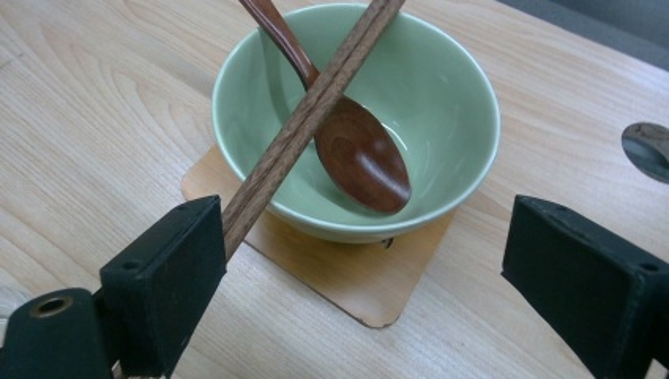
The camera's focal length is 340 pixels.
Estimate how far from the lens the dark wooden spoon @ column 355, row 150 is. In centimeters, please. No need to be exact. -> 17cm
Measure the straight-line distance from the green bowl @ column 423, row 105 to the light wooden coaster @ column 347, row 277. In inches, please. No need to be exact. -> 4in
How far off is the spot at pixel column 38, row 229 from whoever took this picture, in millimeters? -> 181mm
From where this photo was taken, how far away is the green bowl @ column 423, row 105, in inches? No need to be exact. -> 7in
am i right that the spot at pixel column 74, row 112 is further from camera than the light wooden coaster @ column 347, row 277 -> yes
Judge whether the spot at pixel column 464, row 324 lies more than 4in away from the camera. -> yes
